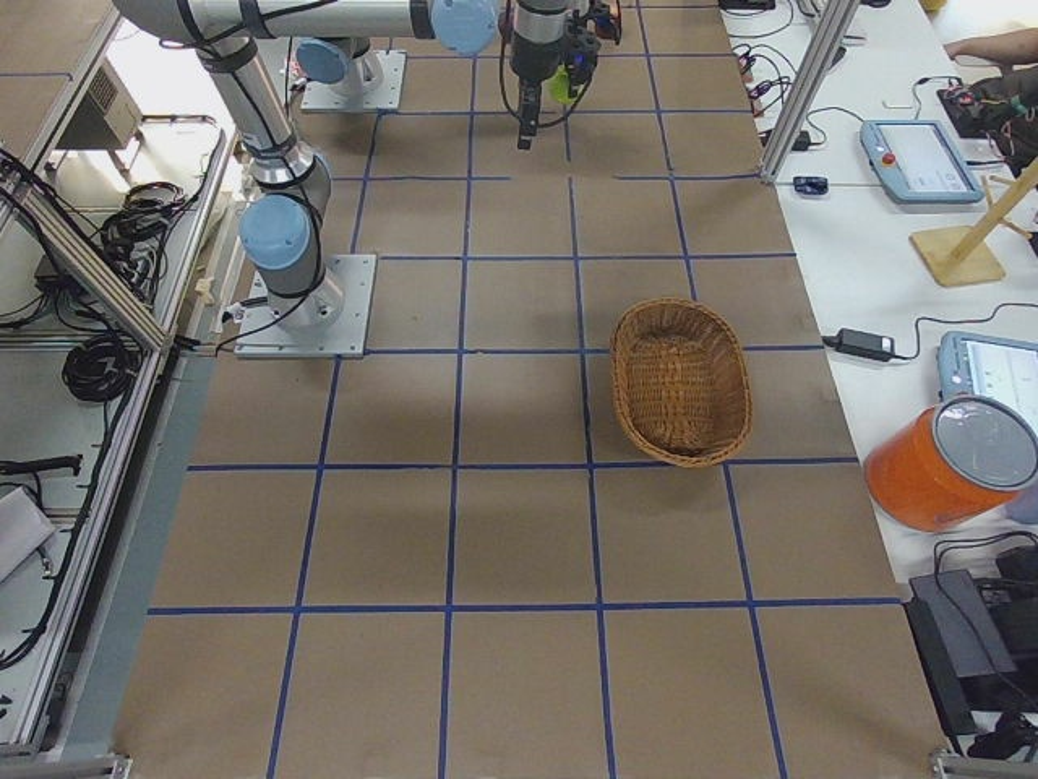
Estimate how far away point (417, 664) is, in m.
0.91
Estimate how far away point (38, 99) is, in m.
1.52
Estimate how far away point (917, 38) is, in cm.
183.1
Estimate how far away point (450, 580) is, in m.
0.97
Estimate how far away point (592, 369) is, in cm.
116.0
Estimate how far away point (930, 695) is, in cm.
88.2
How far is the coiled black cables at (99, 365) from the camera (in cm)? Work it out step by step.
Edge pixels: (83, 398), (115, 332)
Real size ~ 22.4 cm
Size in the image = sqrt((115 - 83)**2 + (398 - 332)**2) = 73 px
Focal length ~ 600 px
Distance from the camera = focal length * real size / size in the image = 600 * 22.4 / 73 = 184.1 cm
